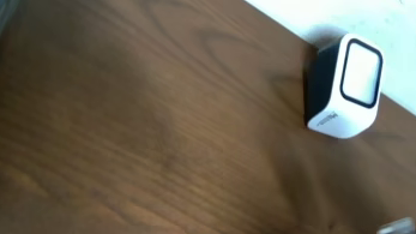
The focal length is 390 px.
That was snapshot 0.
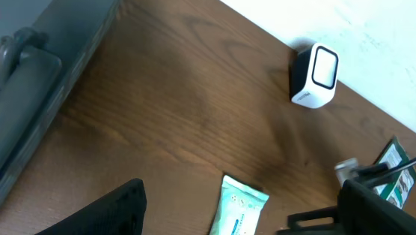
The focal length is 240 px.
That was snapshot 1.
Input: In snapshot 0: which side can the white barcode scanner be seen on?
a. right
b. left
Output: a
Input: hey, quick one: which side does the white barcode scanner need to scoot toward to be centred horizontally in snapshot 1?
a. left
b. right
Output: a
